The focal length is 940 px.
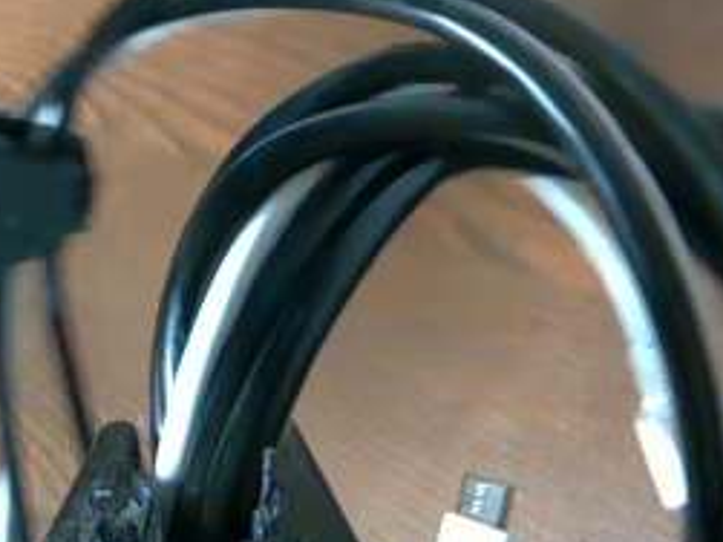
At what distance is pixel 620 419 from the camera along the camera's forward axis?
329mm

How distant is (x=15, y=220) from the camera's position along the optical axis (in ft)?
0.536

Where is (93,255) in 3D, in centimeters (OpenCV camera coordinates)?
(-14.4, -0.8, 48.9)

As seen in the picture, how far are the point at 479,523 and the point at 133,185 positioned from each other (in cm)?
25.5

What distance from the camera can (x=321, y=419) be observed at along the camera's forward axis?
0.385m

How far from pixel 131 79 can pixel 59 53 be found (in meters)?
0.085

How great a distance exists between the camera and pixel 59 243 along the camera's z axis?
171 millimetres

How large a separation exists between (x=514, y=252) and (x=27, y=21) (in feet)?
1.350

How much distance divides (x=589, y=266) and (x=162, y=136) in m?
0.242

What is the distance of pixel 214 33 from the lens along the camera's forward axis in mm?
499

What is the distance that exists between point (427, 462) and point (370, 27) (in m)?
0.202

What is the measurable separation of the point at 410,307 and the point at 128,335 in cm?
15.3

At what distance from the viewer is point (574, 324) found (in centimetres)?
34.7

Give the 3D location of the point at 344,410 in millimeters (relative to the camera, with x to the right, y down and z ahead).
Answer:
(-9, 54, 381)

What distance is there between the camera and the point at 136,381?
0.442m

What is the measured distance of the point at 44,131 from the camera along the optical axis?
167 mm

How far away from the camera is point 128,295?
0.465 meters

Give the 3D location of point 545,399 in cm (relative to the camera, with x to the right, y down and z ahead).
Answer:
(6.0, 4.3, 34.3)
